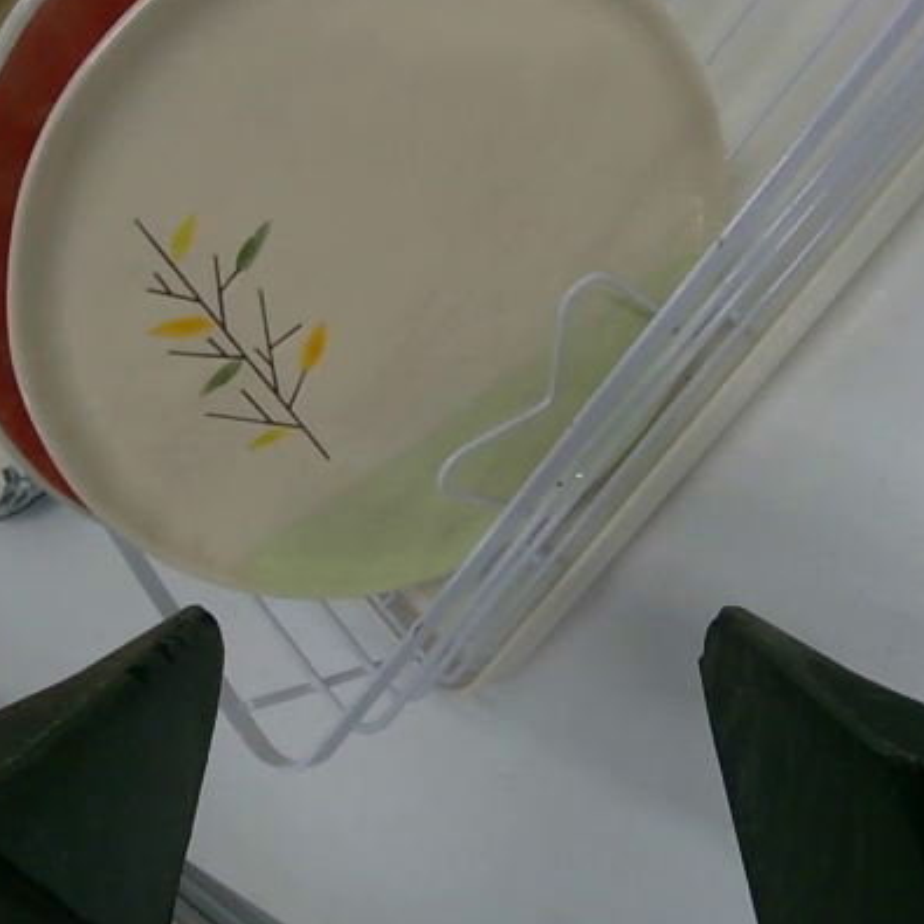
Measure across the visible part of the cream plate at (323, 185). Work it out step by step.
Actual size ≈ 15.5 cm
Edge pixels: (103, 40), (547, 384)
Size in pixels = √((547 − 103)² + (384 − 40)²) = 562 px
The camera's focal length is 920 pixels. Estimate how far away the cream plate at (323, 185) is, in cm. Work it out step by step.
Distance = focal length × actual size ÷ size in pixels = 920 × 15.5 ÷ 562 = 25.4 cm
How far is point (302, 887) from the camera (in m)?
0.44
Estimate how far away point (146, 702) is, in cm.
11.4
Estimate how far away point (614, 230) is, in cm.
27.0
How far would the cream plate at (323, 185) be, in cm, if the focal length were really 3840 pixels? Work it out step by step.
Distance = focal length × actual size ÷ size in pixels = 3840 × 15.5 ÷ 562 = 105.9 cm
